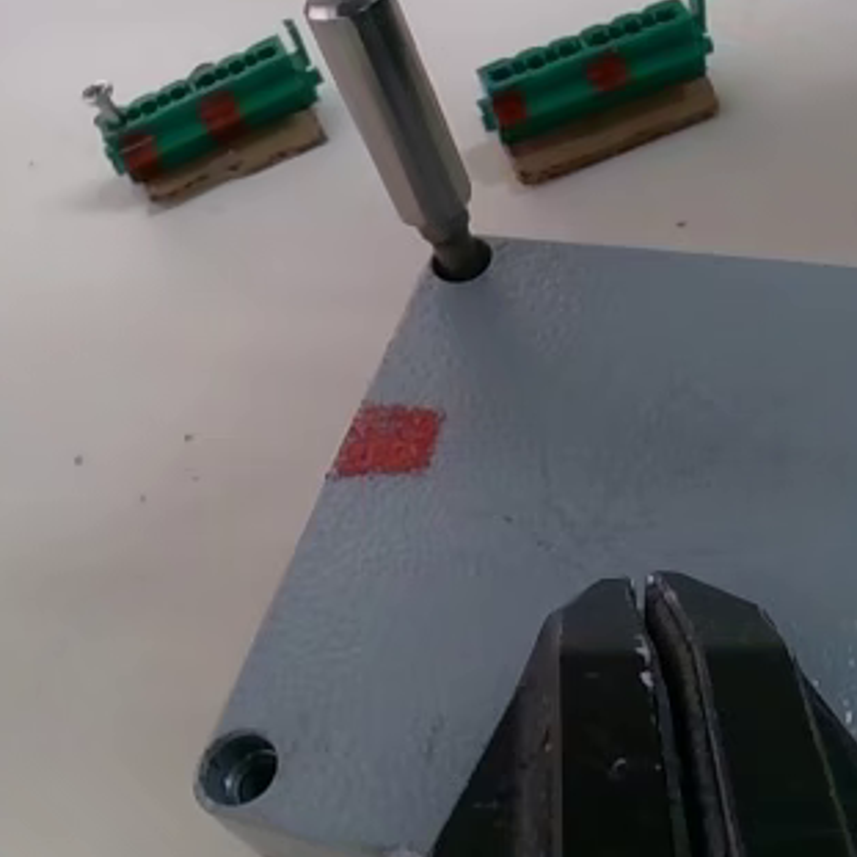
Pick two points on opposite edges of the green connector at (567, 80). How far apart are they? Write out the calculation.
Actual size: about 4.8 cm
Edge pixels: (482, 115), (704, 25)
Size in the image = sqrt((704 - 482)^2 + (115 - 25)^2) = 240 px
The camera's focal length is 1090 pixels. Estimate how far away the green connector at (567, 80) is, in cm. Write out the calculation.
Distance = focal length * actual size / size in the image = 1090 * 4.8 / 240 = 21.8 cm
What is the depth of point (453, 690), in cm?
10.3
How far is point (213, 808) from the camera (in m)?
0.10
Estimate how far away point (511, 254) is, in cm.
12.8
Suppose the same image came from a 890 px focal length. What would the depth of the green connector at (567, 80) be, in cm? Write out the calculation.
Distance = focal length * actual size / size in the image = 890 * 4.8 / 240 = 17.8 cm
